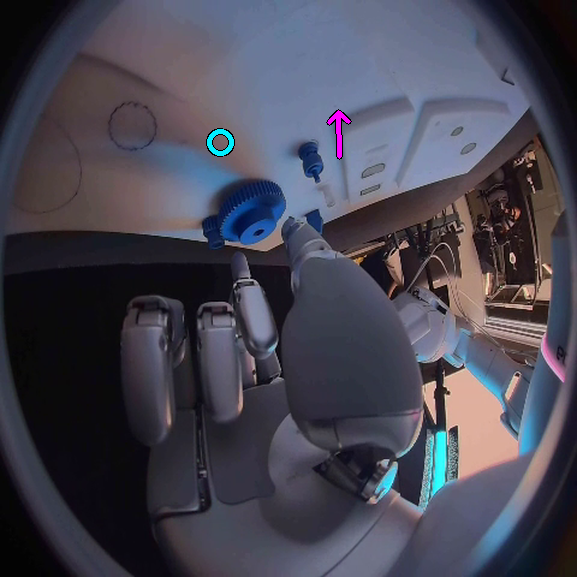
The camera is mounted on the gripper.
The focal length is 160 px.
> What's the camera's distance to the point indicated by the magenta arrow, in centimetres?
6.9 cm.
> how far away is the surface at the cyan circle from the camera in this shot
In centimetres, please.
7.1 cm.
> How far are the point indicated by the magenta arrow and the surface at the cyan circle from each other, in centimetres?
6.8 cm.
